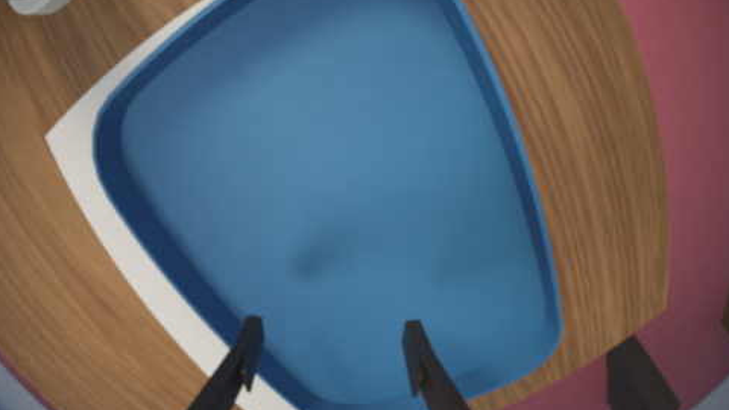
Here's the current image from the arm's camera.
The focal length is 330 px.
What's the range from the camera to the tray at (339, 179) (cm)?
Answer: 16cm
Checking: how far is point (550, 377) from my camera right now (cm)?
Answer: 25cm
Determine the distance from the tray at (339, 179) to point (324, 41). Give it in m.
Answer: 0.07m
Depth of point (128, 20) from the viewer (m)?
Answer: 0.13m
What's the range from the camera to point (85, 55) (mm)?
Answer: 132mm
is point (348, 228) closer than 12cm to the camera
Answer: no
